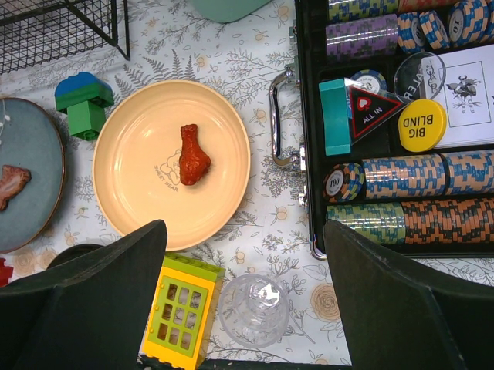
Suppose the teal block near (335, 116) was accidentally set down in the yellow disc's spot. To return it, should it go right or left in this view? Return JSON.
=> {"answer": "left"}
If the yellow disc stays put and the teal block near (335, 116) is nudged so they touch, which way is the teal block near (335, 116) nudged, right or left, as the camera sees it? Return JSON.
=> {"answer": "right"}
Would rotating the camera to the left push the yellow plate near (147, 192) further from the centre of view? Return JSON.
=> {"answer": "no"}
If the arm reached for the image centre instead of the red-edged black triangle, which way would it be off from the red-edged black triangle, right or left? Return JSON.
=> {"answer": "left"}
